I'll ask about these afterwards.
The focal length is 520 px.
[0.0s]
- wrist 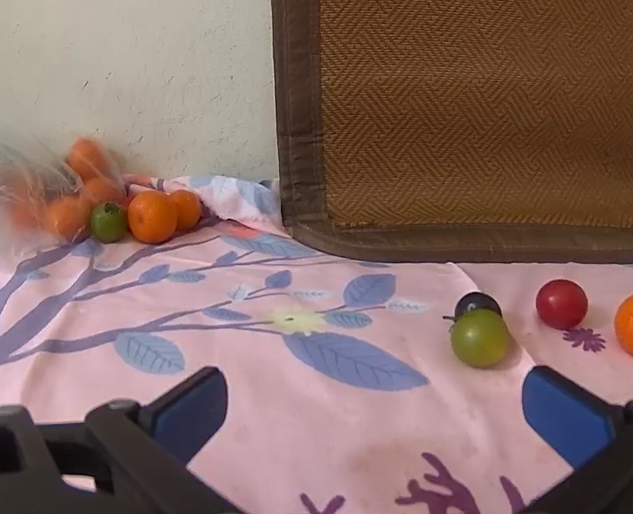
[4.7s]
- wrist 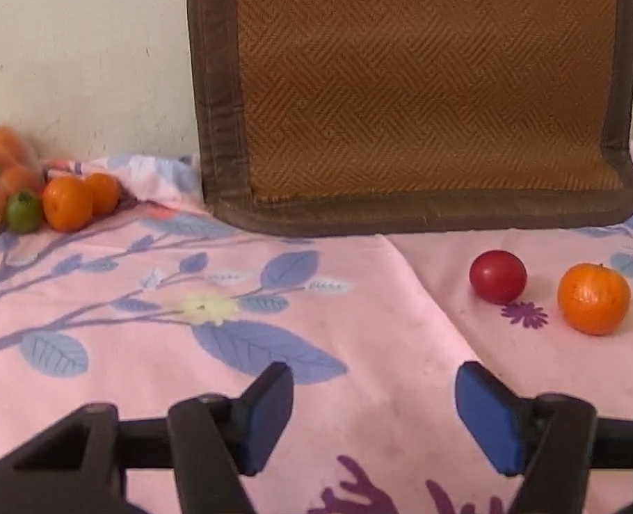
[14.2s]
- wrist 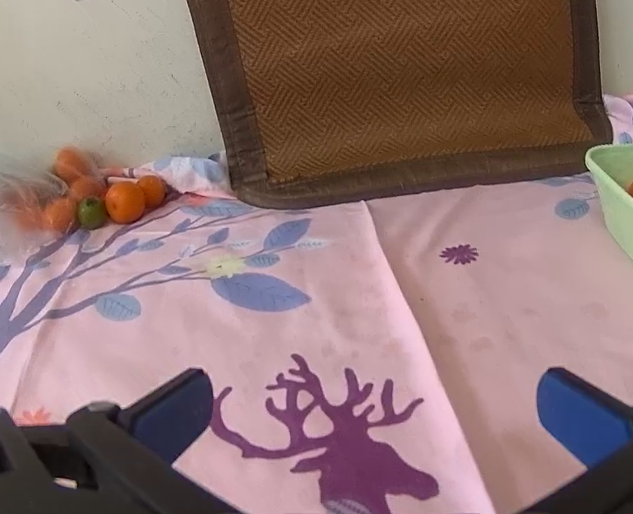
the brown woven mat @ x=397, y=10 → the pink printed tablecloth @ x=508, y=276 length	10 inches.
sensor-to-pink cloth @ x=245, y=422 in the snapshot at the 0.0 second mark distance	8 inches.
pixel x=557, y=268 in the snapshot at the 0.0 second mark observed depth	13 inches.
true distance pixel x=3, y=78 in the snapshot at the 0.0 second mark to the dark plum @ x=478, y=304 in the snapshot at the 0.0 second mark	16 inches.
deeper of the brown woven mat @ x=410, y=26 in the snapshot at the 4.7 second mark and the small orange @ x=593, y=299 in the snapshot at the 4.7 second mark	The brown woven mat.
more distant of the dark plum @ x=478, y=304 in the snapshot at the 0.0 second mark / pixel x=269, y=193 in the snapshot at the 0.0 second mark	Pixel x=269, y=193 in the snapshot at the 0.0 second mark.
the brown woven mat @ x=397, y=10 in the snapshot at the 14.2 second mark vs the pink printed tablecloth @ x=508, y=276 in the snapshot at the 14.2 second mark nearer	The pink printed tablecloth.
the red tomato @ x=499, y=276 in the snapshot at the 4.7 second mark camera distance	10 inches.
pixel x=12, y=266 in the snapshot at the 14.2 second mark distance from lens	15 inches.
